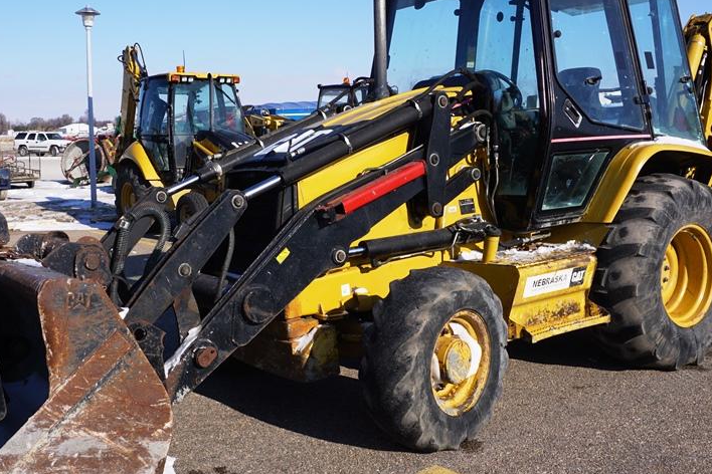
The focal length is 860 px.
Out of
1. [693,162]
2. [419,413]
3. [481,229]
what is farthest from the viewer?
[693,162]

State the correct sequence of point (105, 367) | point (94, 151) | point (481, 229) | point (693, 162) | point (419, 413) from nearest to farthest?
point (105, 367), point (419, 413), point (481, 229), point (693, 162), point (94, 151)

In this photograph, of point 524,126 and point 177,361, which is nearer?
point 177,361

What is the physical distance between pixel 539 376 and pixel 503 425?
98cm

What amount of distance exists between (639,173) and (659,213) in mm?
512

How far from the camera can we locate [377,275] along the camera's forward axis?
484 centimetres

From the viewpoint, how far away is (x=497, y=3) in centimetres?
542

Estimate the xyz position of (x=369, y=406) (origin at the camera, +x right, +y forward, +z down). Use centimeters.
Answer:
(6, 420, 82)

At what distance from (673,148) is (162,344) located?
3.78 meters

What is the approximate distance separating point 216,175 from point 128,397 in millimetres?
1497

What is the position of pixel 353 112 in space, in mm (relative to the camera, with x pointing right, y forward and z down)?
(-16, 5388, -784)

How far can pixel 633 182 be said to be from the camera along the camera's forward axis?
556 cm

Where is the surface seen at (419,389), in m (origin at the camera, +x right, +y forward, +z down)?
(0.30, 4.14, 0.72)

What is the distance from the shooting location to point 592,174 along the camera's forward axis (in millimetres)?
5600

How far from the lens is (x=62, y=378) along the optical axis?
337cm

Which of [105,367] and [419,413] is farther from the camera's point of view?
[419,413]

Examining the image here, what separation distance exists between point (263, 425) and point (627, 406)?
82.8 inches

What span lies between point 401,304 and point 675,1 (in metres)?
3.48

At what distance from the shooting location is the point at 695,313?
6.04 metres

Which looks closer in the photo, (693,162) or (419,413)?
(419,413)

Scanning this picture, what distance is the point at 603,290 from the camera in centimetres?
542

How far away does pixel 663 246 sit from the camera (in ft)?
18.0

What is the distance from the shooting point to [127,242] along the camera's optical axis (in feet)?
13.8
